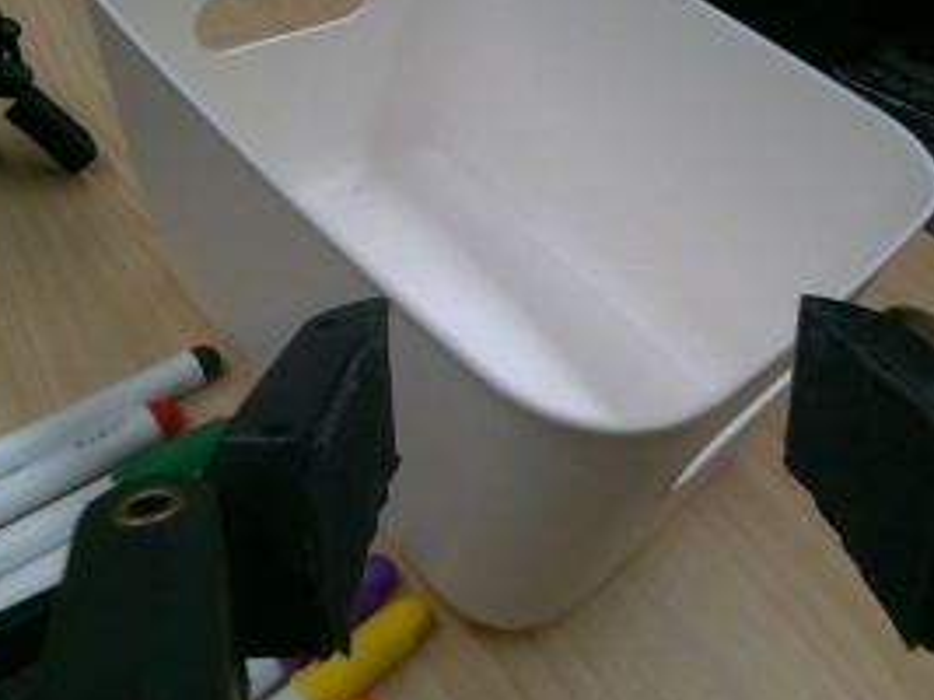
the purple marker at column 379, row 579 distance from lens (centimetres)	25.6
